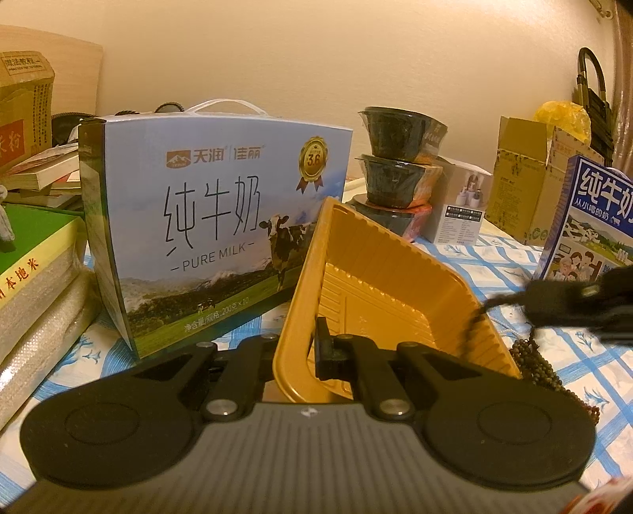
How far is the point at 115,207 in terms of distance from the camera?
0.502ft

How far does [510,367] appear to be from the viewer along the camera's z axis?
0.20 meters

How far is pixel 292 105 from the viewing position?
1021 mm

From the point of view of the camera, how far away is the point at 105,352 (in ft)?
0.71

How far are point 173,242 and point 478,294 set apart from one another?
443 mm

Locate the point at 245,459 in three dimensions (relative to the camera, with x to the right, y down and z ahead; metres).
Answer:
(-0.012, 0.038, 0.043)

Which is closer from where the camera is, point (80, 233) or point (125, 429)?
point (125, 429)

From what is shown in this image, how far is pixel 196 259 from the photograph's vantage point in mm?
220

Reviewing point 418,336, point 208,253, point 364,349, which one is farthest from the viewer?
point 418,336

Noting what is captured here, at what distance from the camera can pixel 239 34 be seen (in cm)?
86.7

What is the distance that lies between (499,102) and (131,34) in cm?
164.7

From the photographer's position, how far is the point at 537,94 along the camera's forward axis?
3.291ft

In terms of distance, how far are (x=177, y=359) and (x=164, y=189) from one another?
0.448 feet

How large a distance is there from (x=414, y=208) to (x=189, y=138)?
47.0 cm

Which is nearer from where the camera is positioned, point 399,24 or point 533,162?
point 533,162

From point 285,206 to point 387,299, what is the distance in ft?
0.55

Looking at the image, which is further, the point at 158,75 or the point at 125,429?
the point at 158,75

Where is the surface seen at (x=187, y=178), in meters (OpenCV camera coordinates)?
(-0.083, -0.049, 0.188)

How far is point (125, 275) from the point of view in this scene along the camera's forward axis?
0.17 meters

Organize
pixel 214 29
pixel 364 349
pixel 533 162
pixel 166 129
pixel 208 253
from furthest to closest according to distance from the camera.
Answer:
1. pixel 214 29
2. pixel 533 162
3. pixel 208 253
4. pixel 166 129
5. pixel 364 349

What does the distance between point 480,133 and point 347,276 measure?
1218 millimetres

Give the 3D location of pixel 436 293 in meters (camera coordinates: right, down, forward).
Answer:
(0.163, 0.055, 0.346)

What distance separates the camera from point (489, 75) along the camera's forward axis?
3.230ft
